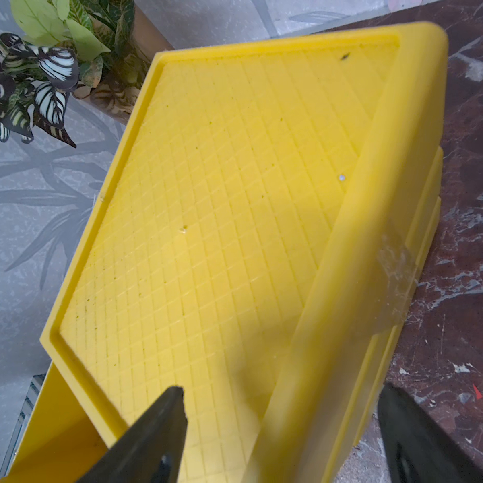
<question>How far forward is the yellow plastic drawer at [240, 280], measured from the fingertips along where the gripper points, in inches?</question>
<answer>1.4 inches forward.</answer>
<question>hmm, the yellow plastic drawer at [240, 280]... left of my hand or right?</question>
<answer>Should be left.</answer>
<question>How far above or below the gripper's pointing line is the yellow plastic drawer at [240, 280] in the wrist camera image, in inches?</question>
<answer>Looks like 0.9 inches up.</answer>
